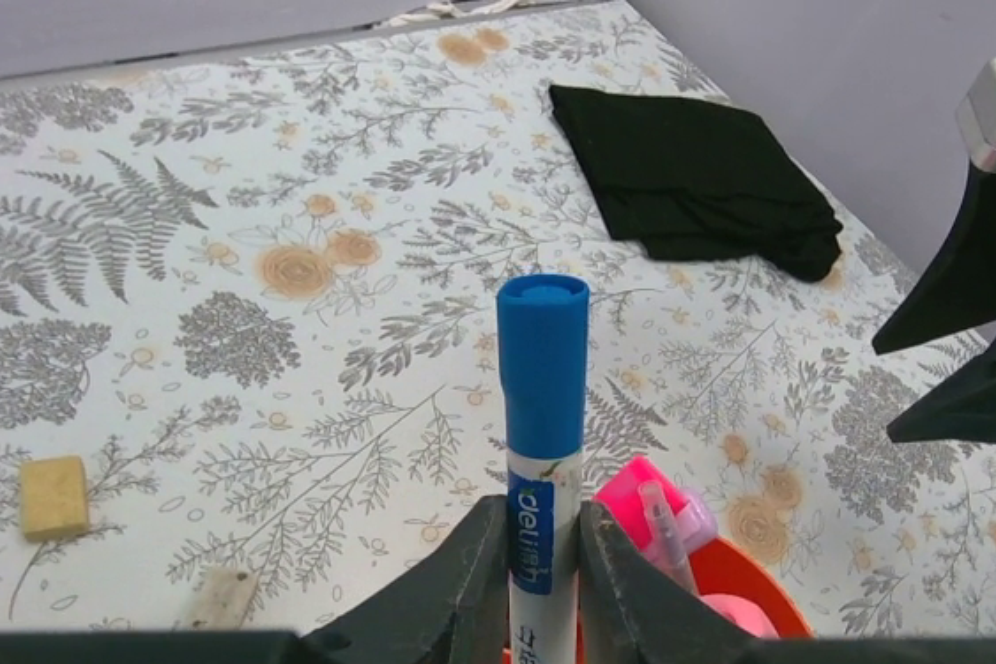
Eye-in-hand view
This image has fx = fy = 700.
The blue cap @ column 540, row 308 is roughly 0.6 in across.
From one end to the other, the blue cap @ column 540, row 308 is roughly 1.3 in.
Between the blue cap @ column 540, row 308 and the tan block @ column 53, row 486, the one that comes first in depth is the blue cap.
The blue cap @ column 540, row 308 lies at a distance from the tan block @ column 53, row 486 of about 10.7 in.
